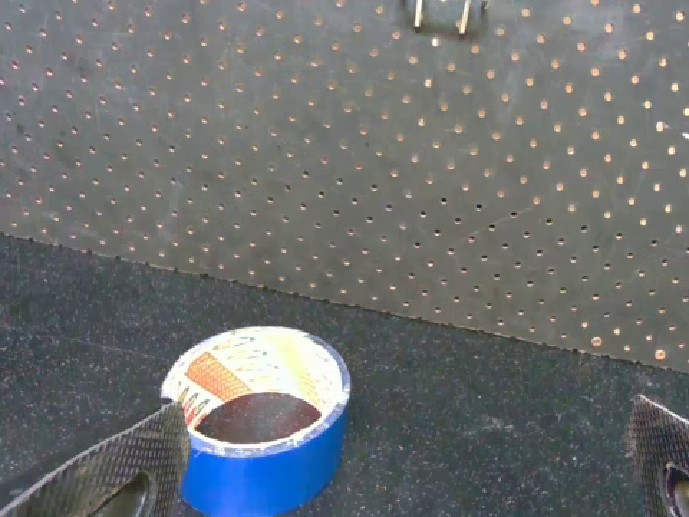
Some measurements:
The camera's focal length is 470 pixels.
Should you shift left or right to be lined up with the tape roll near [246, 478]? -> Left, I think.
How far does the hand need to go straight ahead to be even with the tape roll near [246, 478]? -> Approx. 6.6 cm.
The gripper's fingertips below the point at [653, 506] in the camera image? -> No.
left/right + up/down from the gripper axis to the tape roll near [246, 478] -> It's 7.5 cm to the left and 11.2 cm down.
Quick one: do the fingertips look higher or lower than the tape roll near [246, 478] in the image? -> In the image, the fingertips appear higher than the tape roll near [246, 478].
